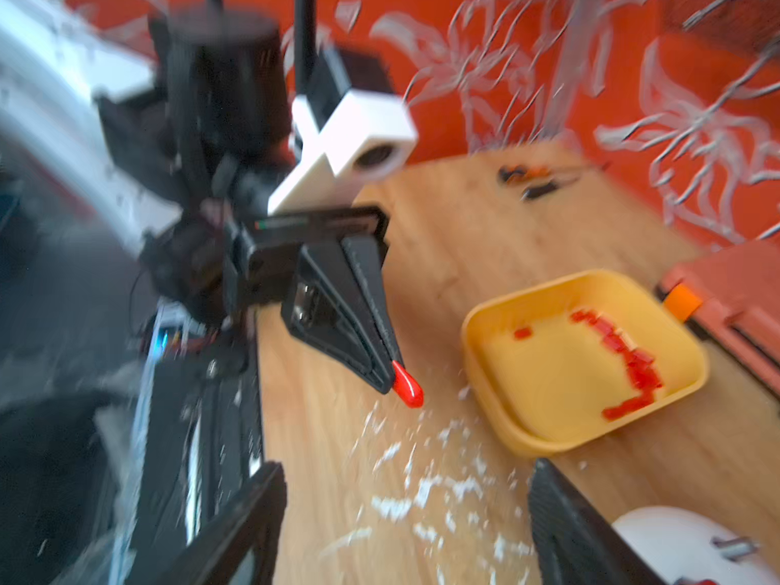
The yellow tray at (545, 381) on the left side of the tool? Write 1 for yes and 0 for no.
0
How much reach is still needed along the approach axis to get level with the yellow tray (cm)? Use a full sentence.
The gripper's remaining advance to be level with the yellow tray is 26.2 centimeters.
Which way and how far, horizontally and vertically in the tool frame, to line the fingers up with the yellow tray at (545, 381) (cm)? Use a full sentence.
In the gripper frame, pointing the fingers straight at the yellow tray at (545, 381) calls for a shift of 16.5 centimeters right and 19.8 centimeters down.
